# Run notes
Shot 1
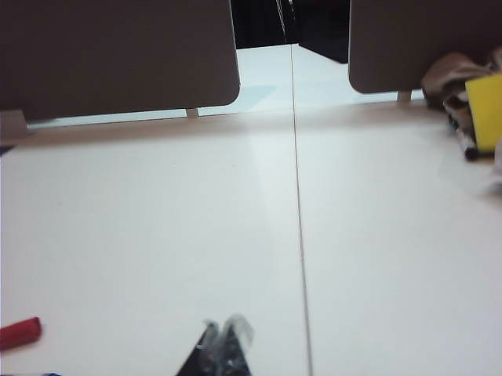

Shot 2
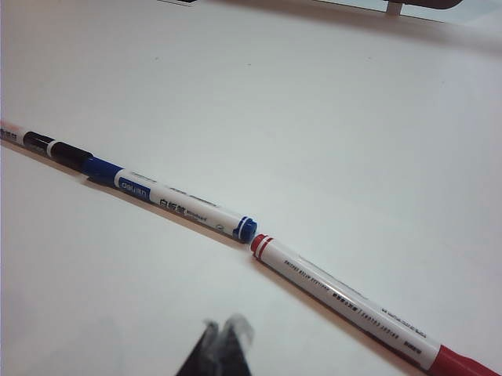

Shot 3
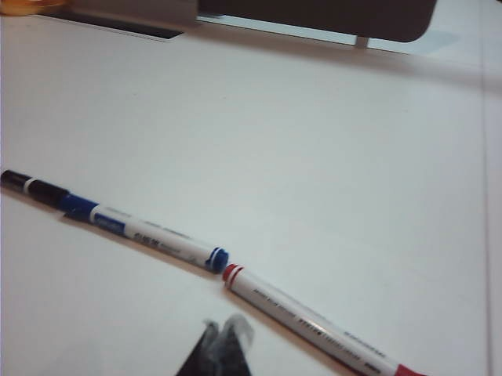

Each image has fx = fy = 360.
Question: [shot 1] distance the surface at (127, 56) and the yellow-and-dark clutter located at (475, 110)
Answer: About 22.2 inches

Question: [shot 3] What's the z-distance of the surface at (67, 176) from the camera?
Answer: About 12.8 inches

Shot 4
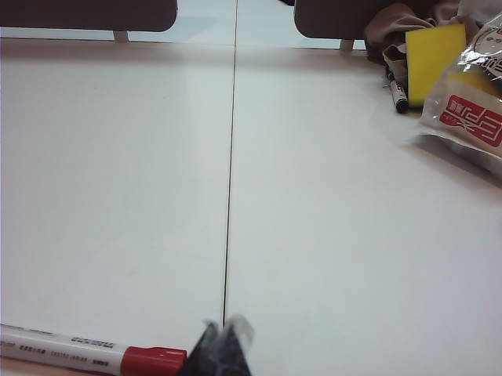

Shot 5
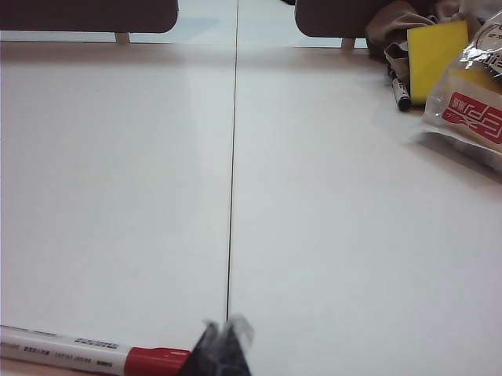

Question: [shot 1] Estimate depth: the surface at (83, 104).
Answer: About 27.7 inches

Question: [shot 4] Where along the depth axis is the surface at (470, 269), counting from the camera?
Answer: About 10.3 inches

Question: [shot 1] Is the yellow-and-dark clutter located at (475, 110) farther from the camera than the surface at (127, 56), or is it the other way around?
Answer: The surface at (127, 56)

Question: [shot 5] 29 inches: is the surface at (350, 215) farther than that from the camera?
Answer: Nope

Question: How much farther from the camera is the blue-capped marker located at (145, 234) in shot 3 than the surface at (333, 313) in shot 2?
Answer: 2.2 inches

